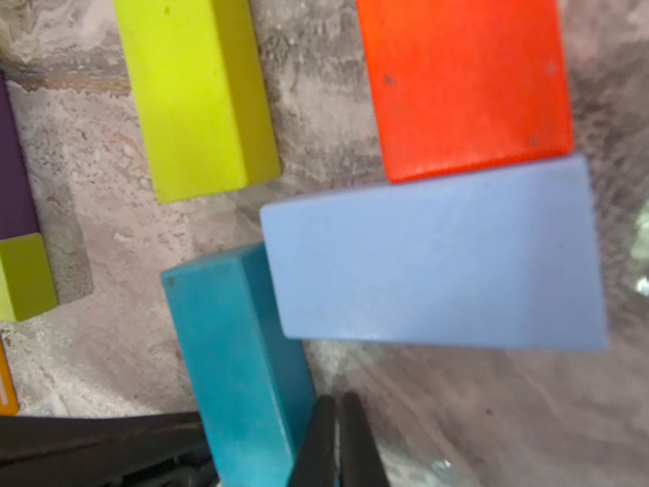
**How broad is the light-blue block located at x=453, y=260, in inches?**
1.1

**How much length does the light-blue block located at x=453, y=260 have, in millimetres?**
59

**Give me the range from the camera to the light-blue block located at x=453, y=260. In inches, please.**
2.5

